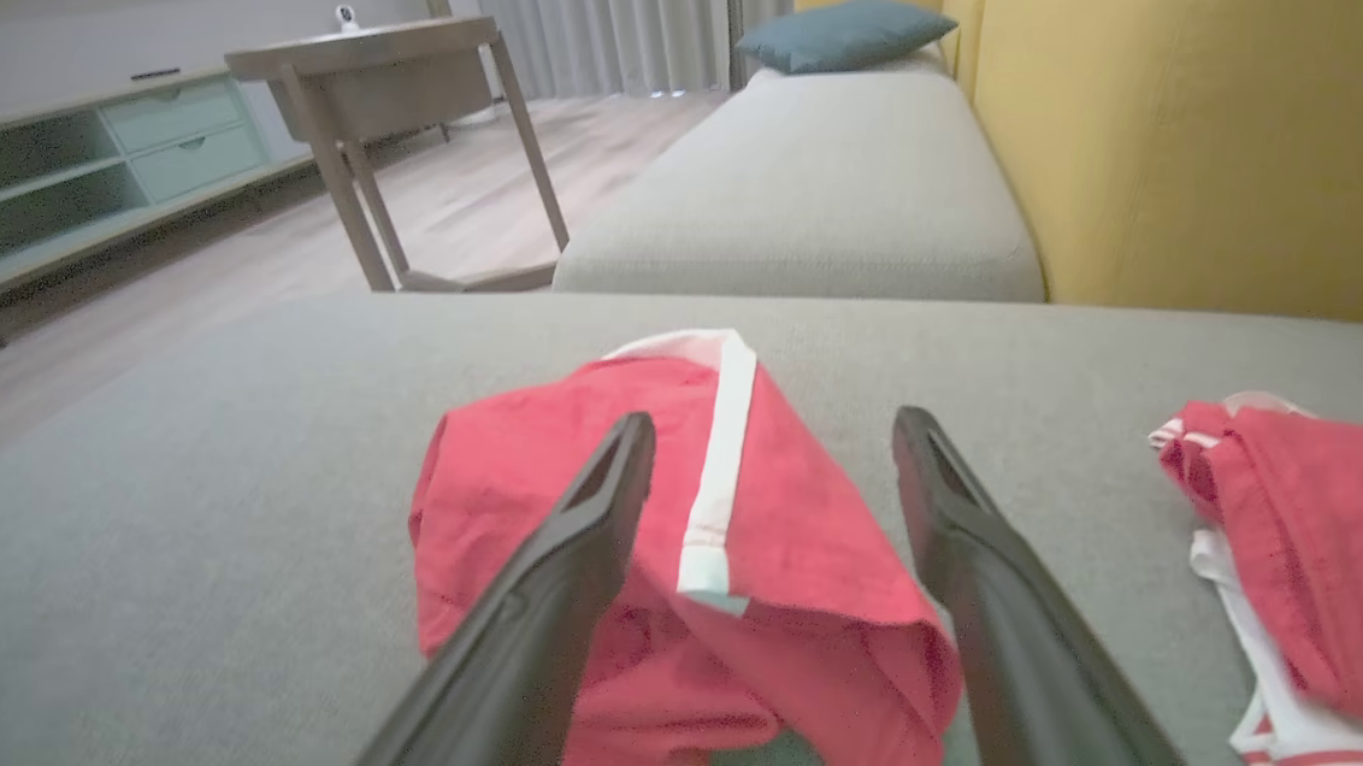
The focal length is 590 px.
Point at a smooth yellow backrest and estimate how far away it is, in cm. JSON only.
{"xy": [1252, 101], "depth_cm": 42.1}
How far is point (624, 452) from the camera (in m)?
0.100
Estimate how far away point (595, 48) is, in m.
3.638
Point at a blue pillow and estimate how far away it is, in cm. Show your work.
Location: (862, 33)
Edges: (758, 57), (937, 14)
Size in pixels = √((937 - 758)² + (57 - 14)²) = 184 px
Actual size ≈ 49.5 cm
Depth = focal length · actual size / size in pixels = 590 · 49.5 / 184 = 158.7 cm
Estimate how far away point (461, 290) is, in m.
1.356
